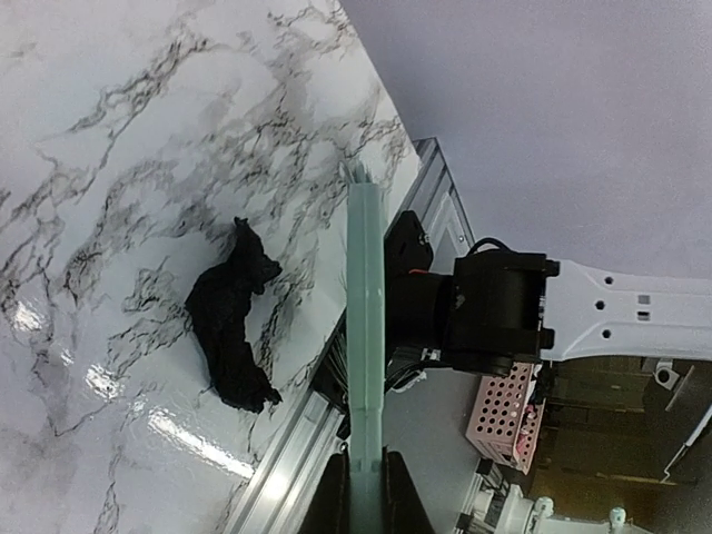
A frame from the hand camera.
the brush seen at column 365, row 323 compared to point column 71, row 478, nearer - the brush seen at column 365, row 323
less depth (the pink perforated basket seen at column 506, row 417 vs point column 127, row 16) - point column 127, row 16
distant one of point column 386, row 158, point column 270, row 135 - point column 386, row 158
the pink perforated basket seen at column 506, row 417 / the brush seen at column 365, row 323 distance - 49 cm
